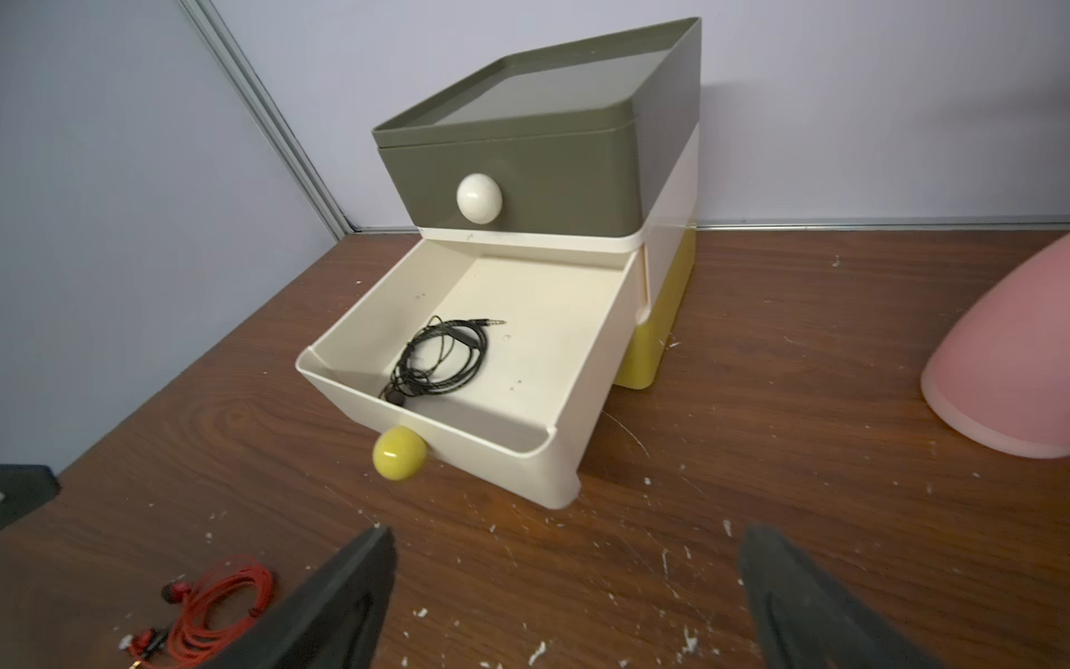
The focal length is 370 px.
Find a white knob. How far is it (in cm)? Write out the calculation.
Location: (478, 198)
Edges: (463, 215), (495, 183)
Size in pixels = √((495 − 463)² + (215 − 183)²) = 45 px
Physical size ≈ 2.8 cm
Distance = focal length × physical size / size in pixels = 370 × 2.8 / 45 = 23.0 cm
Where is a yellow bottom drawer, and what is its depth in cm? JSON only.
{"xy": [653, 346], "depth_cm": 31.8}
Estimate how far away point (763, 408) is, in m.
0.30
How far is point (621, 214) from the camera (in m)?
0.23
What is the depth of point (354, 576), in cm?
7.7
